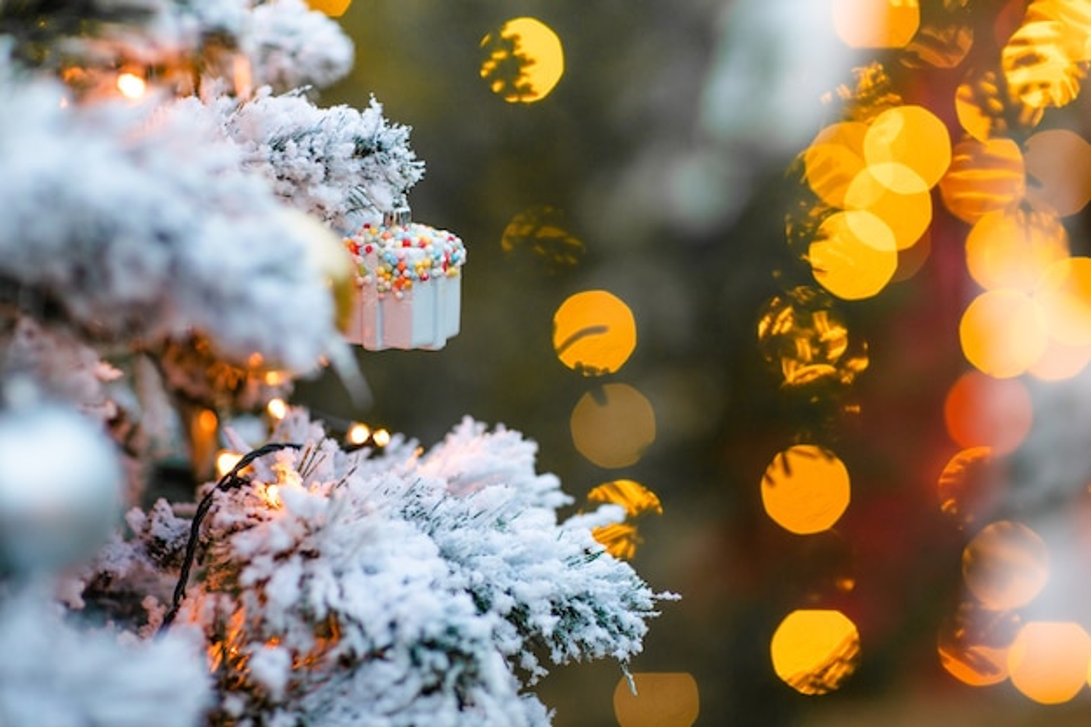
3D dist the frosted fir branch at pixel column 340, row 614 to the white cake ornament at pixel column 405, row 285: 18.2 cm
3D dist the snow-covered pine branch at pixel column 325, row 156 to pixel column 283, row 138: 2.1 cm
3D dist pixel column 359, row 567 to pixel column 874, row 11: 63.5 cm
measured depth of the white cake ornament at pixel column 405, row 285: 72.4 cm
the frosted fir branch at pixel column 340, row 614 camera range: 61.6 cm
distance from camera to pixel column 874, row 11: 106.0 cm
